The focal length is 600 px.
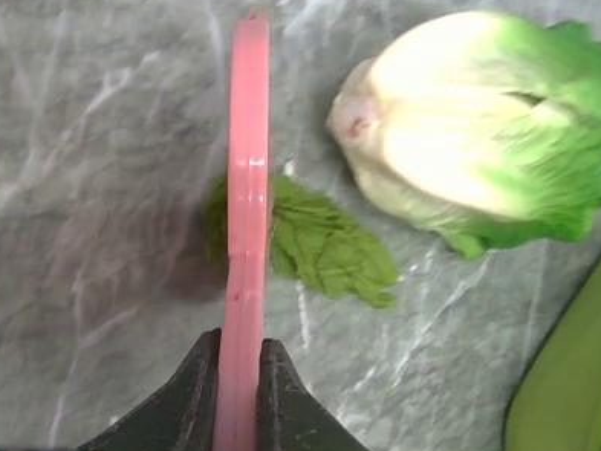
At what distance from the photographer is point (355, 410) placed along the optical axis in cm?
31.6

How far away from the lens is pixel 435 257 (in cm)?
35.4

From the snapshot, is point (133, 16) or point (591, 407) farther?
point (591, 407)

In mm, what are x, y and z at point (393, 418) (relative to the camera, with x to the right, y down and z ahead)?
(53, 109, 332)

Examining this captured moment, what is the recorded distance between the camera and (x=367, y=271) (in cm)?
31.5

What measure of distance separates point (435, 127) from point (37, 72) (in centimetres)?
16.0

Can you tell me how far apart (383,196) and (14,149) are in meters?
0.159

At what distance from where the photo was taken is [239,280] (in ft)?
0.471

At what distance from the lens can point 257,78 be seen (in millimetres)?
154

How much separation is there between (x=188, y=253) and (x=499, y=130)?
0.475 ft

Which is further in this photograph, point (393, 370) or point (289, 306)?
point (393, 370)

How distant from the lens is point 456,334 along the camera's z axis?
0.363 metres

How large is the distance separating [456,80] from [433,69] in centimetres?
1.2

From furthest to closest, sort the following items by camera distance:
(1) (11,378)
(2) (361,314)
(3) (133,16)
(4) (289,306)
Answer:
(2) (361,314) → (4) (289,306) → (3) (133,16) → (1) (11,378)

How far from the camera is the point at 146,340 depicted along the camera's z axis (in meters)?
0.251

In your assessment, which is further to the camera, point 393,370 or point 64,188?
point 393,370

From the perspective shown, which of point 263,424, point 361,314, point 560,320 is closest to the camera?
point 263,424

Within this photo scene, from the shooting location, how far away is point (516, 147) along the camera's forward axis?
0.888 feet

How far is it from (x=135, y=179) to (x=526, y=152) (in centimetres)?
17.2

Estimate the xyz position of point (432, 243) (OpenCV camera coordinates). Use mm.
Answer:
(76, 11, 352)

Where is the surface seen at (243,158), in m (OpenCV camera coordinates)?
(-0.014, -0.016, 0.149)

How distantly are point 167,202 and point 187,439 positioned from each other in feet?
0.618

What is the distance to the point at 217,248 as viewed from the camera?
10.70 inches
